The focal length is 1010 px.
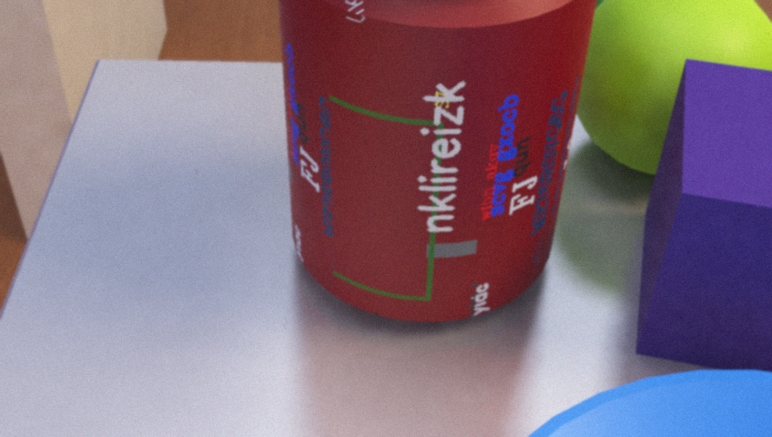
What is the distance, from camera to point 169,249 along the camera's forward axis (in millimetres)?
297

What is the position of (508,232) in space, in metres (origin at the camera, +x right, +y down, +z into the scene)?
(0.031, 0.004, 0.256)

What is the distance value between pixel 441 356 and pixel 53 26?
41.30 inches

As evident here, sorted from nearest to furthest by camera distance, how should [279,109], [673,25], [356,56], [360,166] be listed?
[356,56]
[360,166]
[673,25]
[279,109]

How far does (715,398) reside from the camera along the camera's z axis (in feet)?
0.78

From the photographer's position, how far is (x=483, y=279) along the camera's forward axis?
26.3 cm

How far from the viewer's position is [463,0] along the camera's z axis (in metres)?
0.21

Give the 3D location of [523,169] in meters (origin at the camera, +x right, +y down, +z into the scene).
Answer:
(0.033, -0.012, 0.243)

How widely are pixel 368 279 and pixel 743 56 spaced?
12.5 centimetres

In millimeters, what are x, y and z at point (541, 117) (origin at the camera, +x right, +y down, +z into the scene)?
(36, -23, 235)

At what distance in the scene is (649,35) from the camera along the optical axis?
0.29m

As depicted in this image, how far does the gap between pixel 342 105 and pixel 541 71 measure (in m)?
0.04

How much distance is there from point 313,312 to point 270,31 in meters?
1.62

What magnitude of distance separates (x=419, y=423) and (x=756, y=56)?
0.14 meters

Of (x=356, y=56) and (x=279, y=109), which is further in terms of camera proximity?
(x=279, y=109)

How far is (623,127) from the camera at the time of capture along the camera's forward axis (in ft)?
0.98

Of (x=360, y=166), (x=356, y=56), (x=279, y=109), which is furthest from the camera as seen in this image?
(x=279, y=109)

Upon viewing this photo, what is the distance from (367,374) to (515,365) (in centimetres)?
3.9

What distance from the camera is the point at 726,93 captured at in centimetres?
26.2

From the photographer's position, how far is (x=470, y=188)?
0.786 feet

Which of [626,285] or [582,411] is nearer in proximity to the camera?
[582,411]

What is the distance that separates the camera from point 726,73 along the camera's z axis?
0.883 ft
